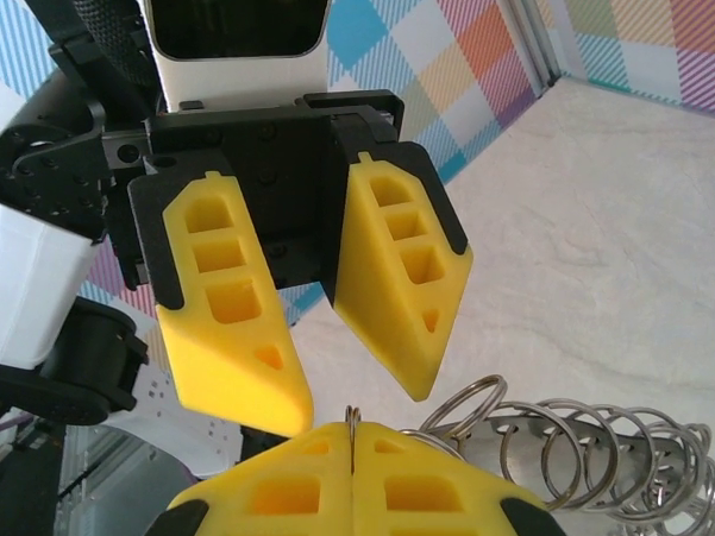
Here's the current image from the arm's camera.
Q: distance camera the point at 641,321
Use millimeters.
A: 523 mm from the camera.
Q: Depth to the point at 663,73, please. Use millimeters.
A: Maybe 650 mm.
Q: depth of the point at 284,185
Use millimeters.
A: Roughly 150 mm.
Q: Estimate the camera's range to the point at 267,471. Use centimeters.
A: Roughly 7.1 cm from the viewpoint.
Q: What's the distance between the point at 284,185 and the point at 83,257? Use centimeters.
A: Roughly 18.7 cm.
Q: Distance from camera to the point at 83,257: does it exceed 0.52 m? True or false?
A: False
